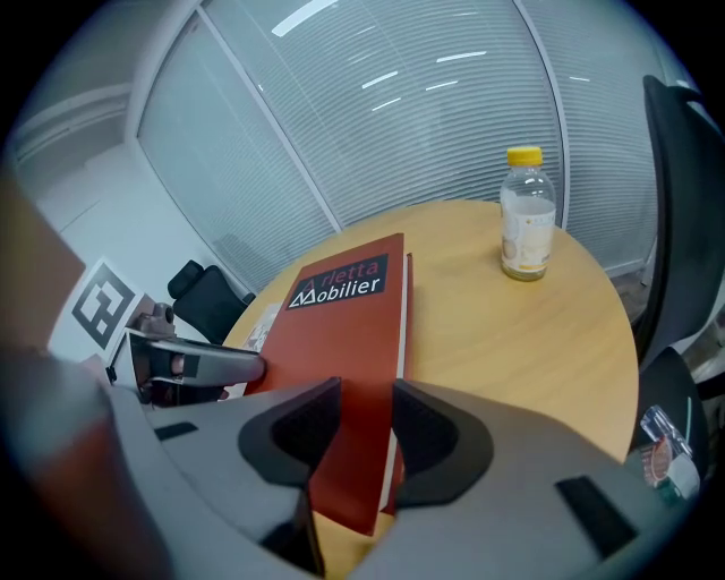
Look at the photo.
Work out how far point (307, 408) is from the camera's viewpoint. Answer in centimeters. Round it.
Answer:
7
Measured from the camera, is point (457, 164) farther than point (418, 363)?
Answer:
Yes.
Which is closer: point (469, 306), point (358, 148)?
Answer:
point (469, 306)
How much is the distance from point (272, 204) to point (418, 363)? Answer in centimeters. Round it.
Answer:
98
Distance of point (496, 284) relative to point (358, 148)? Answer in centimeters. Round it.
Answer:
70
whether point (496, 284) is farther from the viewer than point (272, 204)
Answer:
No.
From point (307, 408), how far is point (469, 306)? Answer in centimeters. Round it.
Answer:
23
